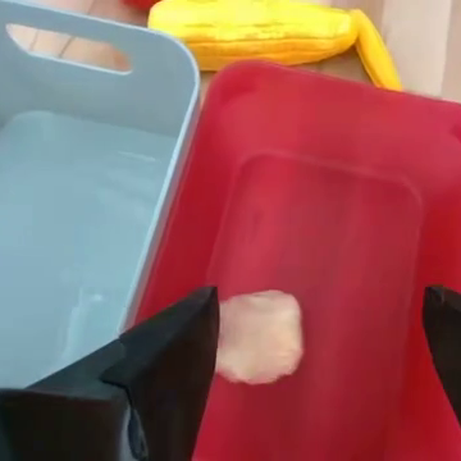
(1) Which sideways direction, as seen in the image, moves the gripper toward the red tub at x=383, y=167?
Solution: right
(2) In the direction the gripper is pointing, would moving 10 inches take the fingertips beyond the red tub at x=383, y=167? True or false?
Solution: True
